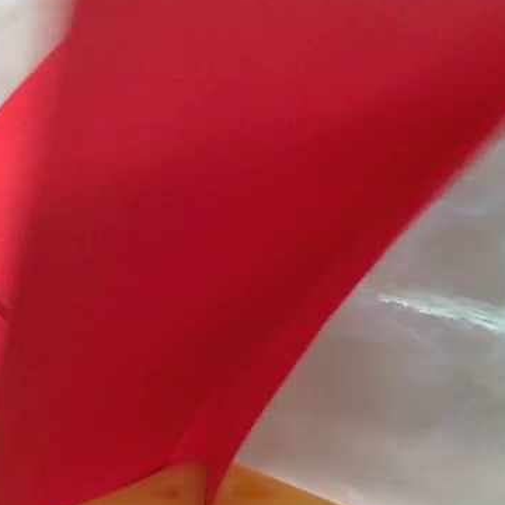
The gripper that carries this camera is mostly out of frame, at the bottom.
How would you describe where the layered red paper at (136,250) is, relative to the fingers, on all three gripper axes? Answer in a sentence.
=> Move 1.4 centimetres to the left, 3.1 centimetres up and 3.0 centimetres forward.
